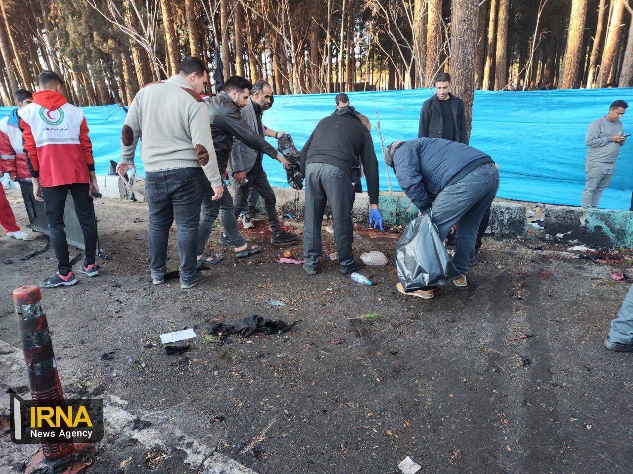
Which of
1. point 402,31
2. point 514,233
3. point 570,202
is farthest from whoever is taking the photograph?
point 402,31

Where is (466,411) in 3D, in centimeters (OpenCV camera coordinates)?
(88, 102, 238)

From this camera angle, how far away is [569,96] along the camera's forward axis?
6012 millimetres

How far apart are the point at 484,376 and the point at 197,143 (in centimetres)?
301

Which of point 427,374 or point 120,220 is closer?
point 427,374

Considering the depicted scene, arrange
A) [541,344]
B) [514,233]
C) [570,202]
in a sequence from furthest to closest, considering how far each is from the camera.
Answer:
[570,202]
[514,233]
[541,344]

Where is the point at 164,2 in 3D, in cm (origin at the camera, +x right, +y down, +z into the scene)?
(-365, -565, 972)

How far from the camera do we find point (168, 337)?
3.19m

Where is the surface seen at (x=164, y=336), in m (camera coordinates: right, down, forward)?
(-1.21, 0.79, 3.21)

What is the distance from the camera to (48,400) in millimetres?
1902

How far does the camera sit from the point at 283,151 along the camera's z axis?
5344 millimetres

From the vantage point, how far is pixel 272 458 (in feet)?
6.76

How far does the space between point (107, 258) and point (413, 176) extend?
151 inches

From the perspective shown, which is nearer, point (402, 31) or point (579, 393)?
point (579, 393)

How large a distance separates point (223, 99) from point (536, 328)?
3.85 m

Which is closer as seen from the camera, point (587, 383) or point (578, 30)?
point (587, 383)

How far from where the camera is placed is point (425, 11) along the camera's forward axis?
9.73 meters

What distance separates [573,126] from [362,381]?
18.2 ft

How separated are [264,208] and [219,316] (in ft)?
11.3

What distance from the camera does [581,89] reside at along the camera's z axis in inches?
232

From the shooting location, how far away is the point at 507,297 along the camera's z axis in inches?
150

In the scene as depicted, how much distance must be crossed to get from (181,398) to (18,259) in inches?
157

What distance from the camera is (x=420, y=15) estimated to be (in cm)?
859
